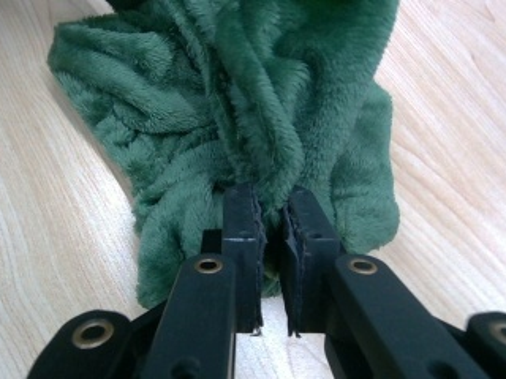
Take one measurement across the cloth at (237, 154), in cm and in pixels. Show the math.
Real span ~ 11.5 cm
Endpoints: (108, 154), (388, 154)
Apparent span = 388 - 108 = 280 px
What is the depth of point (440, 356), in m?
0.045
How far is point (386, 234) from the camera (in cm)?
13.0
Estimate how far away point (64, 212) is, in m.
0.146
